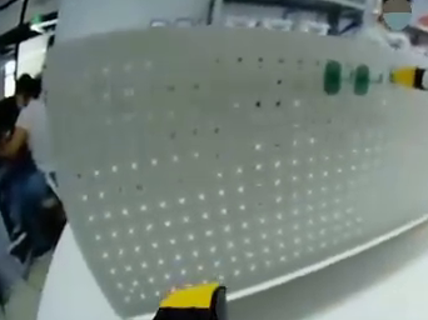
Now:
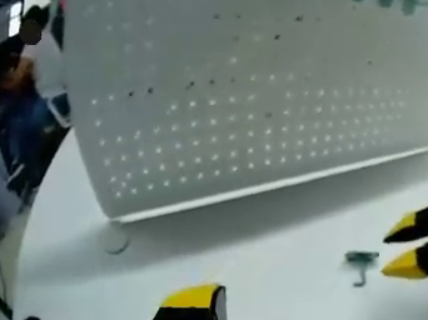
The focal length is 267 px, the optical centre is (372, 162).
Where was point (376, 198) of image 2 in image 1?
[378, 282]
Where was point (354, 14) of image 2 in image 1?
[332, 109]
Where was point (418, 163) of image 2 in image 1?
[417, 236]
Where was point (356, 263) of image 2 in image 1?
out of view
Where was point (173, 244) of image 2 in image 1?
out of view
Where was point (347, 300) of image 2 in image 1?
out of view
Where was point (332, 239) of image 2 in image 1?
out of view
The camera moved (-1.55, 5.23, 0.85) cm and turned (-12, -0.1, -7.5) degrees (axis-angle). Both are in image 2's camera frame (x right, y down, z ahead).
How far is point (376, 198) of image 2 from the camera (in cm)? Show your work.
In image 1: (378, 282)
Lens distortion: too large to triangulate
Depth by eye ≈ 44.4 cm
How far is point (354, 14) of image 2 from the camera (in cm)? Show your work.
In image 1: (332, 109)
Lens distortion: too large to triangulate
Depth by eye ≈ 32.8 cm
